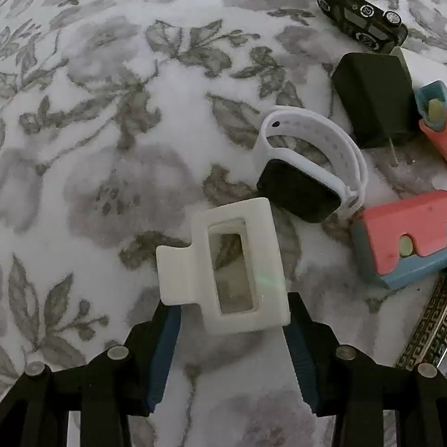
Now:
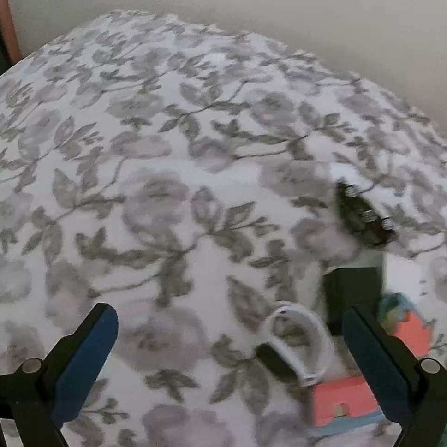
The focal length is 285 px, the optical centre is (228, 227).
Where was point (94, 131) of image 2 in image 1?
[30, 25]
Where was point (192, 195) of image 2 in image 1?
[144, 29]
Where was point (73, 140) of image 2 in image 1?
[10, 42]
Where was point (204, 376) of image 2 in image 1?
[198, 229]
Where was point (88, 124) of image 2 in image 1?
[24, 23]
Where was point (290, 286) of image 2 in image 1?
[291, 93]
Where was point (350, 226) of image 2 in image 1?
[347, 30]
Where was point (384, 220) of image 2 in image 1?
[388, 13]
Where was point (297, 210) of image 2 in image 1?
[278, 19]
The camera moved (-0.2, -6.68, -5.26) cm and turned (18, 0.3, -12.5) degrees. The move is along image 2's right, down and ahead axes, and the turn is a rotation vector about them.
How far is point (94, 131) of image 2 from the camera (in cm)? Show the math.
In image 1: (30, 25)
Lens distortion: too large to triangulate
Depth by eye ~ 28.8 cm
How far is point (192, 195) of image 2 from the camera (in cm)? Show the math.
In image 1: (144, 29)
Lens distortion: too large to triangulate
Depth by eye ~ 25.1 cm
